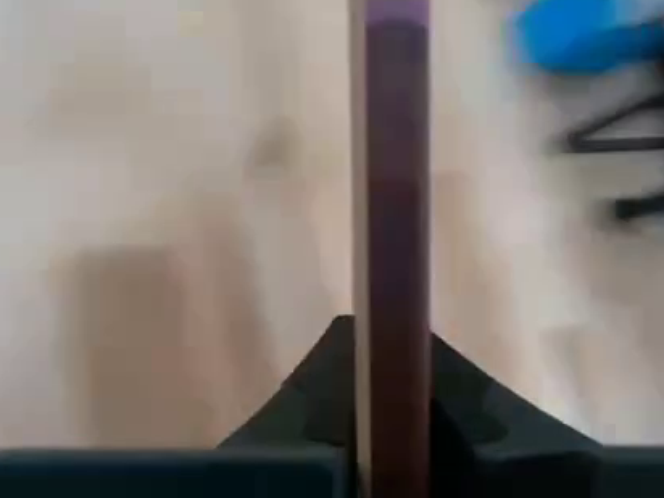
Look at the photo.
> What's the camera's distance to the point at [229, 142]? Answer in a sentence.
I'd say 26.1 cm.
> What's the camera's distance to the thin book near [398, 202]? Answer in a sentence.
I'd say 6.1 cm.
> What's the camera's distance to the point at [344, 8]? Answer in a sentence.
I'd say 33.8 cm.
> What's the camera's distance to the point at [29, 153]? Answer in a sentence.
I'd say 20.9 cm.
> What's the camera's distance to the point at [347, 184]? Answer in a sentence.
I'd say 29.3 cm.
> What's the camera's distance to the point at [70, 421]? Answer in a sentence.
I'd say 18.9 cm.
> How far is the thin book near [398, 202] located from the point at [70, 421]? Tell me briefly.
Roughly 17.8 cm in a straight line.
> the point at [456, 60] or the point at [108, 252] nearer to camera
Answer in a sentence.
That's the point at [108, 252].
